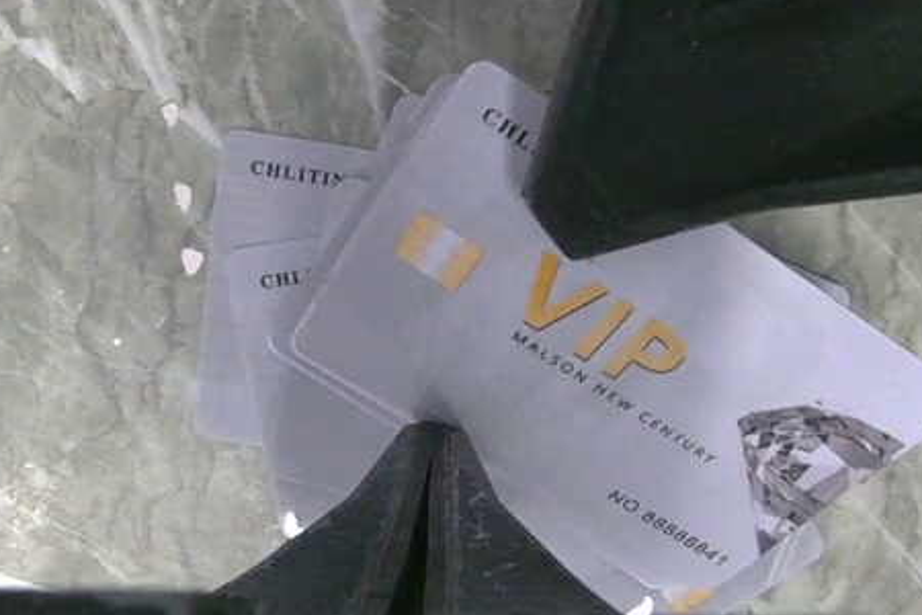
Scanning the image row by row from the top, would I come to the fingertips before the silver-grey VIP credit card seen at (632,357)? no
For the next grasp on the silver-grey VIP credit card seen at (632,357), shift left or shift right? right
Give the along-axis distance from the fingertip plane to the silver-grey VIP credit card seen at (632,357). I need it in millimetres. about 10mm
